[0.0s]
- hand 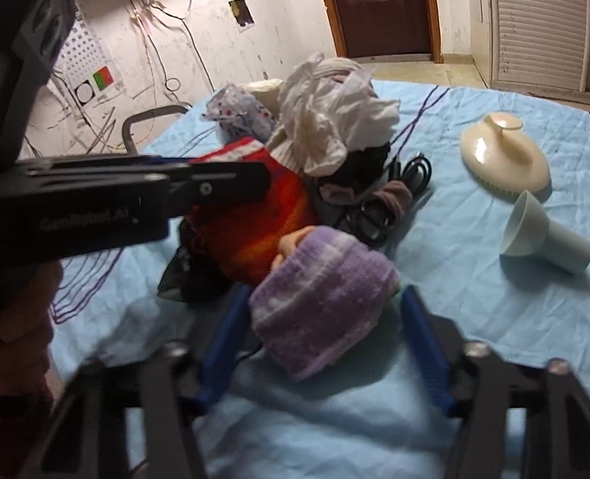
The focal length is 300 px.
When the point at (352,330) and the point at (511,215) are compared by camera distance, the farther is the point at (511,215).
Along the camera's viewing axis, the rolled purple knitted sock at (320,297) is 10 centimeters out.
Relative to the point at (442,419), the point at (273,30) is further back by 170 centimeters.
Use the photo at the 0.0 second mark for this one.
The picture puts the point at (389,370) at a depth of 11 centimeters.
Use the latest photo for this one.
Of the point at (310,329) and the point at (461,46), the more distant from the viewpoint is the point at (461,46).
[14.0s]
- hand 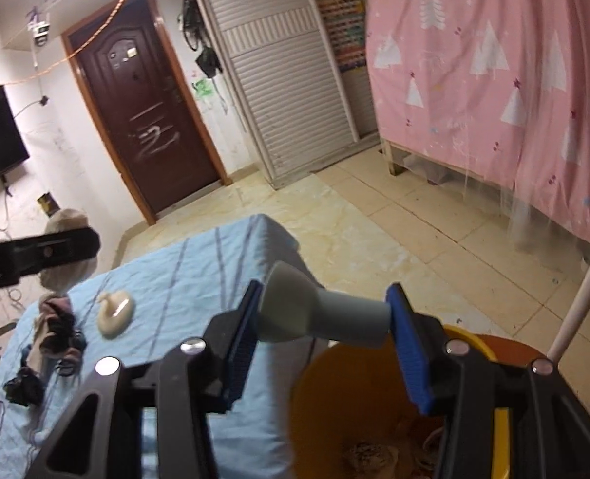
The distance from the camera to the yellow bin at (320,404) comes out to 31 centimeters.
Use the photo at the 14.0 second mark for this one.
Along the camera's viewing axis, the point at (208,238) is 38 centimeters out.
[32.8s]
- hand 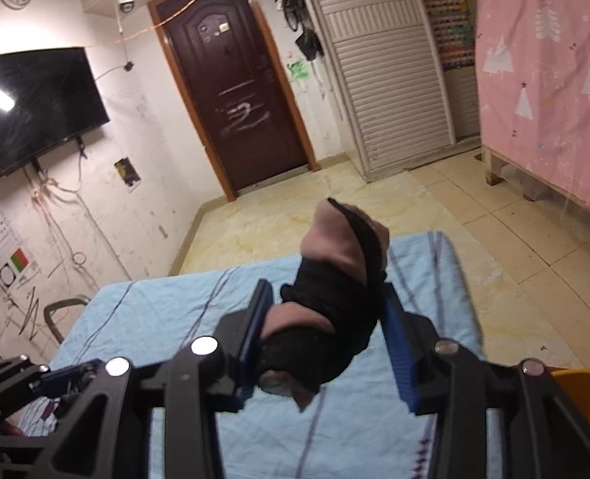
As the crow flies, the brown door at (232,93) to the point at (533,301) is 256 centimeters.
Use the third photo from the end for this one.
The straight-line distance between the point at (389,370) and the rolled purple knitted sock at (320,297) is 5 centimeters.
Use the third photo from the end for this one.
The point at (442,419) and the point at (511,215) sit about 11 centimeters from each other.
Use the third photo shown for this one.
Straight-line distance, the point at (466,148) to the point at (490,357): 172 centimeters.
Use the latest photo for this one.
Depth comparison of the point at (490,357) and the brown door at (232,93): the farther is the brown door at (232,93).
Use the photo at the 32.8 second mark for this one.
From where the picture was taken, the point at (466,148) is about 195 centimeters away.
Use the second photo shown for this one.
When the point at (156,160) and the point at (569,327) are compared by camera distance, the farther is the point at (156,160).
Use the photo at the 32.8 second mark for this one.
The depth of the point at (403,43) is 156 centimeters.
